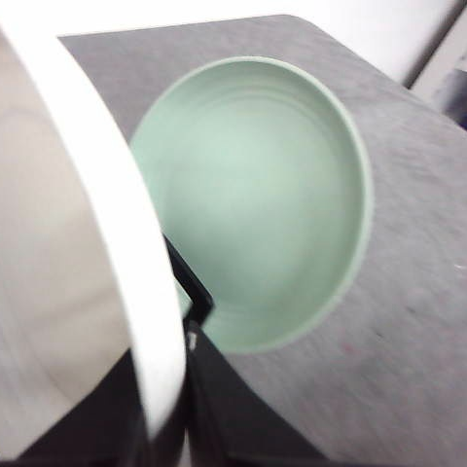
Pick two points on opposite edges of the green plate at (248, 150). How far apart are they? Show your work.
True size ≈ 18.8 cm
Opposite edges: (211, 64), (319, 321)
Apparent size = √((319 - 211)² + (321 - 64)²) = 279 px
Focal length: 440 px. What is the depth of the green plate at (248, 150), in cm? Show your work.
Depth = focal length · true size / apparent size = 440 · 18.8 / 279 = 29.6 cm
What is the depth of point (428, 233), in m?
0.512
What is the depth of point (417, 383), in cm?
37.6
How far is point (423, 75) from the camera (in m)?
1.403
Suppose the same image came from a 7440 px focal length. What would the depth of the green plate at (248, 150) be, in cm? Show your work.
Depth = focal length · true size / apparent size = 7440 · 18.8 / 279 = 501.3 cm
